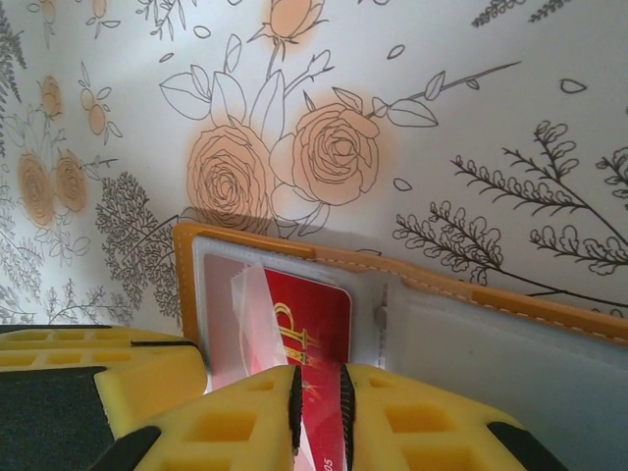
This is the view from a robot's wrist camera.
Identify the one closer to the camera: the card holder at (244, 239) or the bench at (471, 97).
The bench.
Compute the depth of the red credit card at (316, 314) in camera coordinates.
Roughly 10.0 cm.
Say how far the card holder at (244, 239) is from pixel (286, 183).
Roughly 2.2 cm.
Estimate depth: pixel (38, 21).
Roughly 16.7 cm.
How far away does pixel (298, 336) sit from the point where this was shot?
Roughly 10.5 cm.
